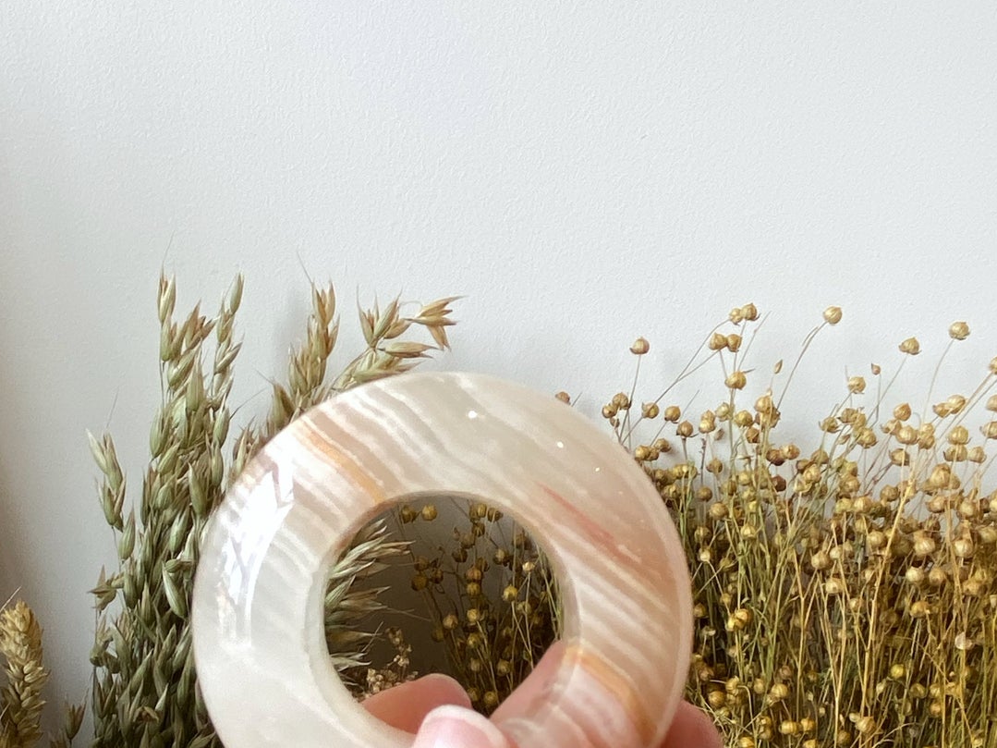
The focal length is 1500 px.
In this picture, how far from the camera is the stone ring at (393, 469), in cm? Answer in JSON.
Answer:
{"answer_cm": 16.4}
